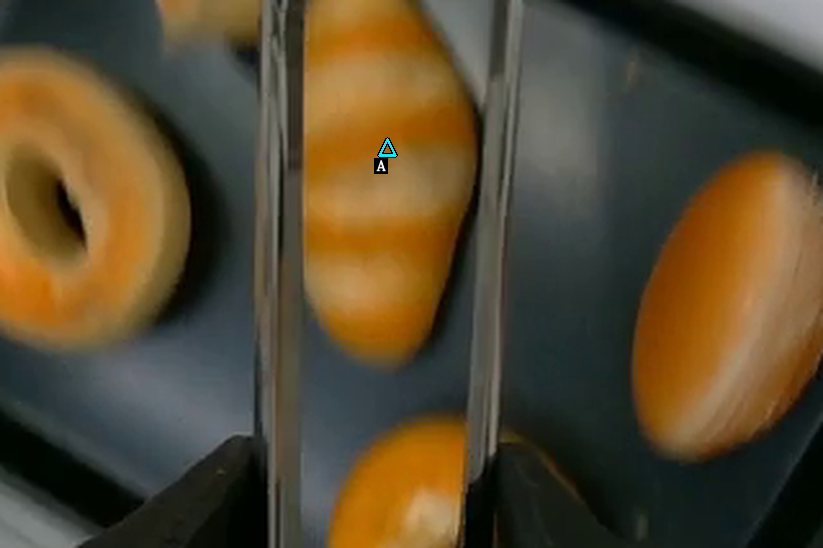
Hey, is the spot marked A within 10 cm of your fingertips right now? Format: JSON {"result": false}
